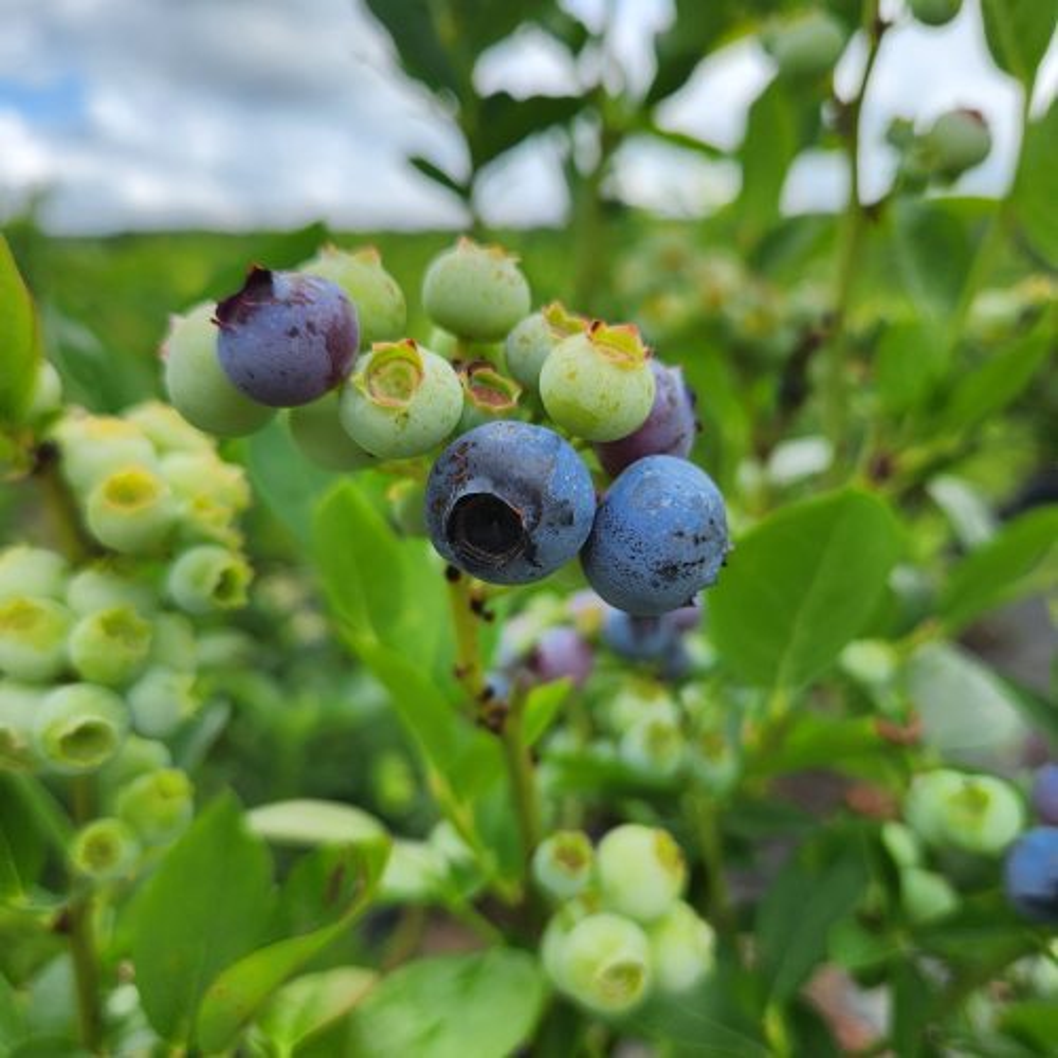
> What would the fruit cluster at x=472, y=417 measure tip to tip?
Approximately 57 mm
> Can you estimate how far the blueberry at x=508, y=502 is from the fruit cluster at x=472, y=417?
Approximately 19 mm
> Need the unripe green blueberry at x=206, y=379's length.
Approximately 14 mm
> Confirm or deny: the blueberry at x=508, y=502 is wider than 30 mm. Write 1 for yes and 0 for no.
0
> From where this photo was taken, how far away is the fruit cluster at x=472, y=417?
Approximately 186 mm
